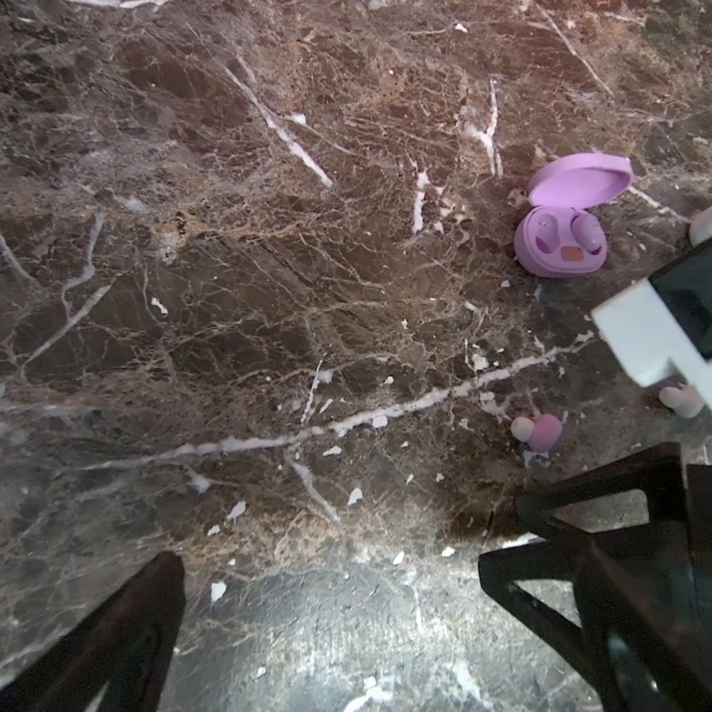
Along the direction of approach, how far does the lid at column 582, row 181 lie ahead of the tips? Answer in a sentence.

Ignoring sideways offset, the lid at column 582, row 181 is ahead of the fingertips along the approach axis by 6.9 in.

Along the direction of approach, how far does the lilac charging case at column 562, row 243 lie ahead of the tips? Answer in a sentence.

Ignoring sideways offset, the lilac charging case at column 562, row 243 is ahead of the fingertips along the approach axis by 6.9 in.

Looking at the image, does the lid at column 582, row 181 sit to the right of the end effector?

Yes.

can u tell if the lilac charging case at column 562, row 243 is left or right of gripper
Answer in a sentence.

Relative to my fingers, the lilac charging case at column 562, row 243 is on my right.

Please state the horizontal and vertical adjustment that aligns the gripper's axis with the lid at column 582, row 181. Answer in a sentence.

Aligning the claw with the lid at column 582, row 181 in gripper coordinates takes 4.7 in to the right and 2.5 in up.

